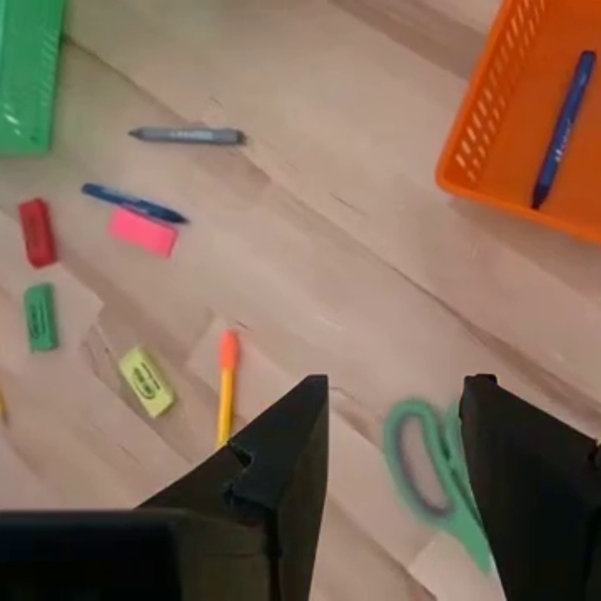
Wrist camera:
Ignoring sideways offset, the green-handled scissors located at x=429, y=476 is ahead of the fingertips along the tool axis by 16 cm.
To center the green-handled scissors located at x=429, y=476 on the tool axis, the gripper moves 3 cm right and 15 cm down.
